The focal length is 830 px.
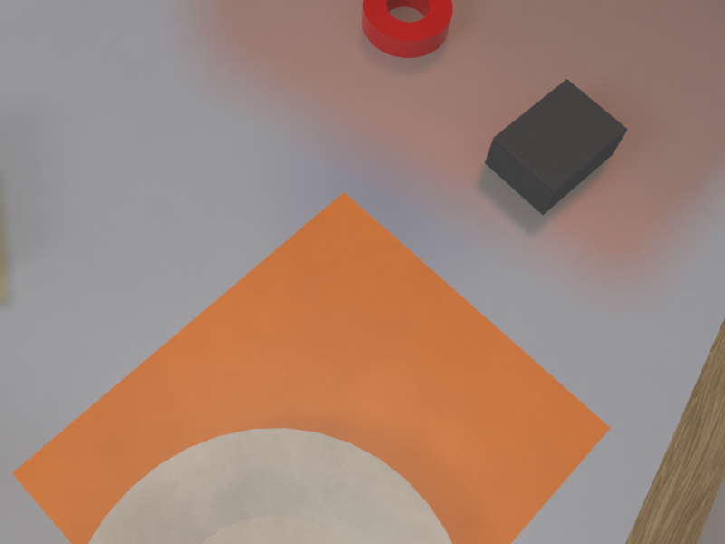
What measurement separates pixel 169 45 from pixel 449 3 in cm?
20.9

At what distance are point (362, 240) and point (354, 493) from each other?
167mm

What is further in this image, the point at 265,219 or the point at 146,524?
the point at 265,219

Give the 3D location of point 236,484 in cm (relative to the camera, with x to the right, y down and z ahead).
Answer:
(-7.1, 12.0, 46.7)

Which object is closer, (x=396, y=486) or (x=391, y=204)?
(x=396, y=486)

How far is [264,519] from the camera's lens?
0.466 metres

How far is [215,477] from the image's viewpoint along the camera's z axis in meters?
0.465

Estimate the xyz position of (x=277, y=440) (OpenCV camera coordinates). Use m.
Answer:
(-0.048, 0.095, 0.470)

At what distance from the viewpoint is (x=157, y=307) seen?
521 millimetres

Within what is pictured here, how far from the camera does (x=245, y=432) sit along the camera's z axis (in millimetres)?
470

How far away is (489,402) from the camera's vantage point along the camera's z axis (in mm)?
507

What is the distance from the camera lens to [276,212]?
0.555m

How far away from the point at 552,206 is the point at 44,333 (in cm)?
34.0

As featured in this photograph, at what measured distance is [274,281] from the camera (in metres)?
0.533

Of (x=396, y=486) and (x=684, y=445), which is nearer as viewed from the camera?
(x=396, y=486)

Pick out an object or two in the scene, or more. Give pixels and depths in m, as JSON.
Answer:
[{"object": "box", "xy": [555, 146], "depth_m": 0.550}]

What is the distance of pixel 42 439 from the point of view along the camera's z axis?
0.483m

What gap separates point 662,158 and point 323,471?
0.328 meters
